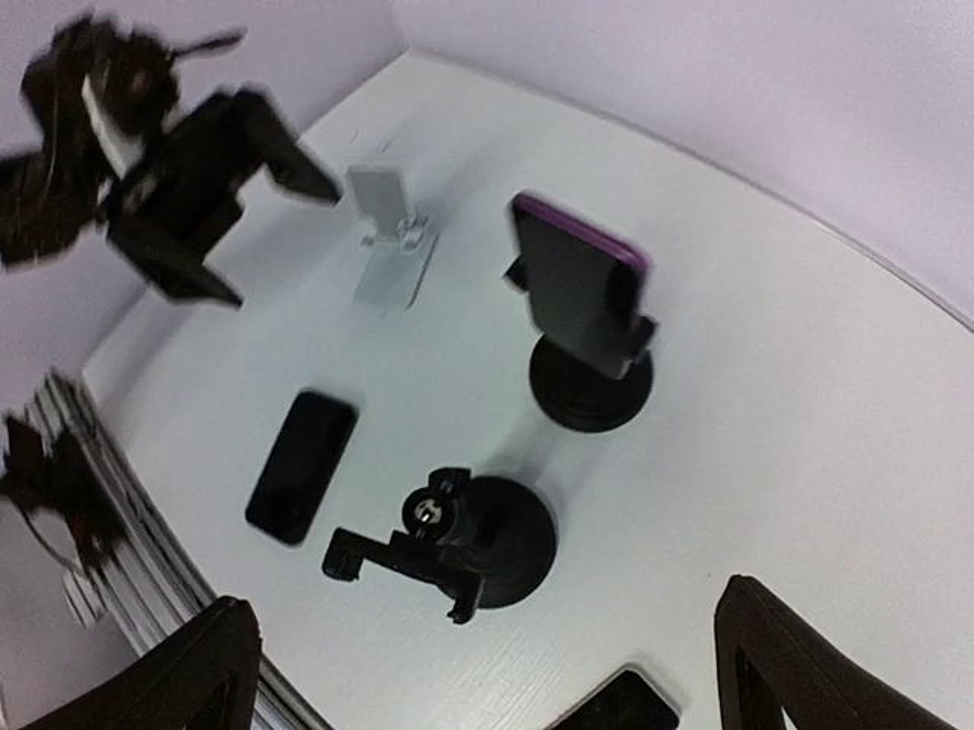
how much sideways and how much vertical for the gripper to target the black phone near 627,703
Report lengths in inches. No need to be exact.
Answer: 5 inches right and 12 inches down
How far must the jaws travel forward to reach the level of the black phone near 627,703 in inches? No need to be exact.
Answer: 5 inches
